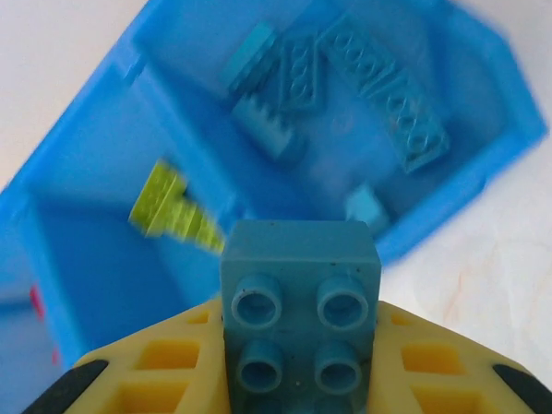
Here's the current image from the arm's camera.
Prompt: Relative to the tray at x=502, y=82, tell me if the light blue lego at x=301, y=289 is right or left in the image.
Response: Left.

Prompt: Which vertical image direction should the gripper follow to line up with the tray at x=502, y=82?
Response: Up.

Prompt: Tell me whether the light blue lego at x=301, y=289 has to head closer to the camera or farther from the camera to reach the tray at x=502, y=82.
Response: Farther.

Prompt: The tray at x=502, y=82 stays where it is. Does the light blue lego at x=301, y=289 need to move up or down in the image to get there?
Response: Up.

